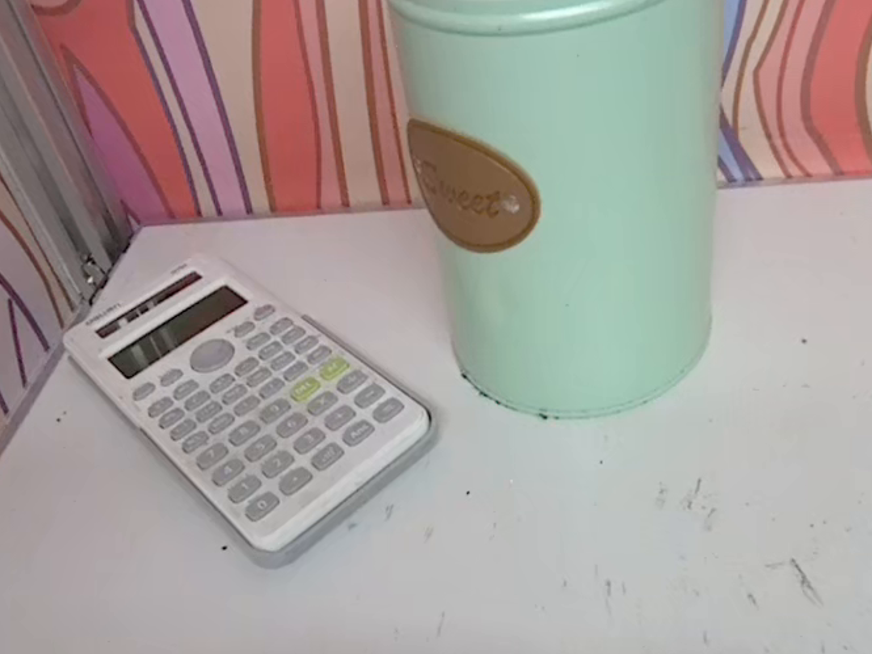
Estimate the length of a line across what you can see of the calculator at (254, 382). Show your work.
Physical span ~ 8.1 cm
Opposite edges: (166, 463), (319, 323)
Span in pixels = sqrt((319 - 166)**2 + (463 - 323)**2) = 207 px
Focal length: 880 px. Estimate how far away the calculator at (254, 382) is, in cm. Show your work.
Depth = focal length * physical span / span in pixels = 880 * 8.1 / 207 = 34.4 cm
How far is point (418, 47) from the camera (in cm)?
25.2
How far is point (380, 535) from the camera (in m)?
0.31
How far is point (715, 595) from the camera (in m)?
0.27
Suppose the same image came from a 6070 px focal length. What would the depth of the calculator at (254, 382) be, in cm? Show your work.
Depth = focal length * physical span / span in pixels = 6070 * 8.1 / 207 = 237.5 cm
